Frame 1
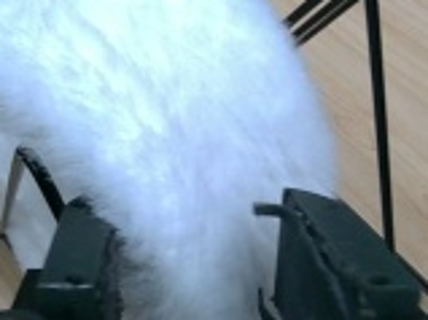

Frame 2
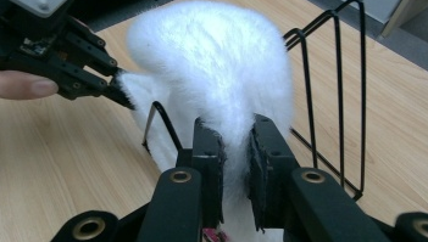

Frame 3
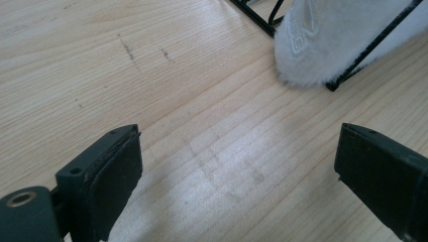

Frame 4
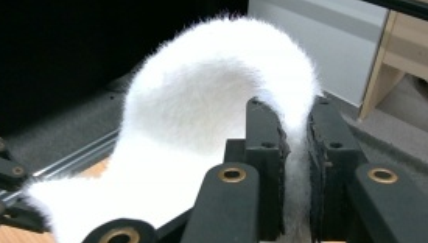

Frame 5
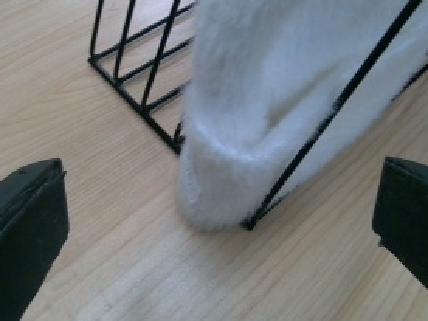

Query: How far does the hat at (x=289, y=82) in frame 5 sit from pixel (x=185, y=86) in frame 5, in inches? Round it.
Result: Close to 4 inches.
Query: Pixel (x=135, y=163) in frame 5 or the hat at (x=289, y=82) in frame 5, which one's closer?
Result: Looks like the hat at (x=289, y=82) in frame 5.
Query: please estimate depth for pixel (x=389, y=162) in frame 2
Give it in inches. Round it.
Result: 12 inches or so.
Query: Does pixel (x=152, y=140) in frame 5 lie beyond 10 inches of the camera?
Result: nope
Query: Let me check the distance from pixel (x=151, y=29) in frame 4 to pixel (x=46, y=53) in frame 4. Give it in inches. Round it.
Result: I'd say 20 inches.
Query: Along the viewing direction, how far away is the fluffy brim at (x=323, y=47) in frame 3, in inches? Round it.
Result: 5 inches or so.
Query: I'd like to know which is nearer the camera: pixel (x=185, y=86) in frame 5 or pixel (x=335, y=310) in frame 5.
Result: pixel (x=335, y=310) in frame 5
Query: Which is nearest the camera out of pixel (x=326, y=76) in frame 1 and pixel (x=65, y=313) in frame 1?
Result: Pixel (x=65, y=313) in frame 1 sits closer.
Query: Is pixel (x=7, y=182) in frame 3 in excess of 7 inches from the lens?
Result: nope
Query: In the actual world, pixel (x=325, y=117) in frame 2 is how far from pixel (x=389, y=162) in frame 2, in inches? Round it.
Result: Just about 3 inches.
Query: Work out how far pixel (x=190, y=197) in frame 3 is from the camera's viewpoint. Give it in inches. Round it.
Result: 4 inches from the camera.
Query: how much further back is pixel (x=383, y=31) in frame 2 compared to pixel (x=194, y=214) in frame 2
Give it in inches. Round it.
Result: It's 48 inches farther away.
